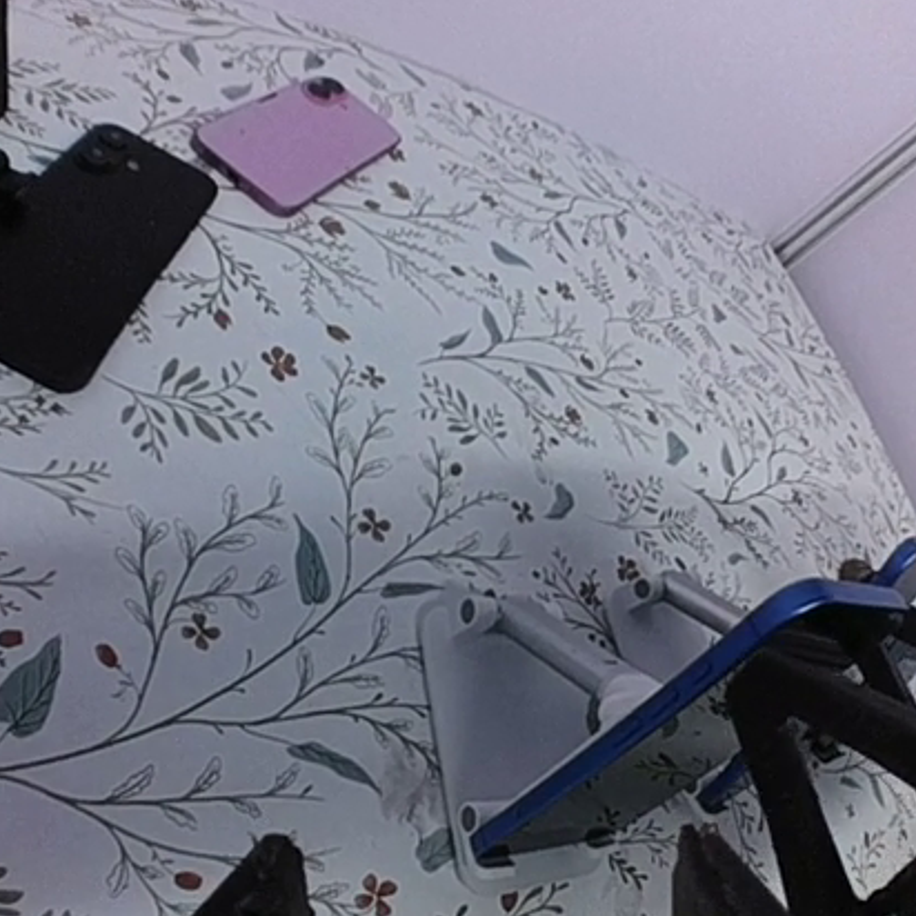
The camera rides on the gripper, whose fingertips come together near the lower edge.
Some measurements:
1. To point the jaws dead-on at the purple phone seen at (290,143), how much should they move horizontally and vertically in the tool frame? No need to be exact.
110 mm left; 95 mm up
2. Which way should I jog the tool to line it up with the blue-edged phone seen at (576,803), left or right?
right
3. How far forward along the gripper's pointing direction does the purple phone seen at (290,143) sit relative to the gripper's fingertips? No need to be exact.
356 mm
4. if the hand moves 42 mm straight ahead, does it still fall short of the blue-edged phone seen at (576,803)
yes
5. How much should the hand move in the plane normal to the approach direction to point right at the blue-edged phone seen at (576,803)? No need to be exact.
26 mm right; 91 mm down
